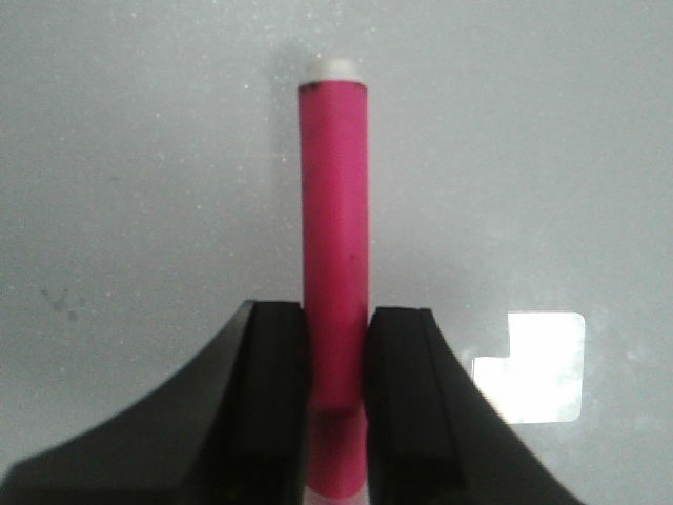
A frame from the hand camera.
depth from camera for pixel x=632, y=356
A rough figure will do. Reply in plain English.
Maybe 0.14 m.
Camera-to-pixel x=194, y=161 range? A rough figure will do. Reply in plain English.
It's roughly 0.13 m from the lens.
Is pixel x=357, y=301 farther from the camera than pixel x=563, y=371, or is it the other way around? Reply in plain English.
It would be pixel x=563, y=371.
Looking at this photo, what's the depth of pixel x=164, y=130? A rough figure will do. Reply in plain English.
Maybe 0.13 m.
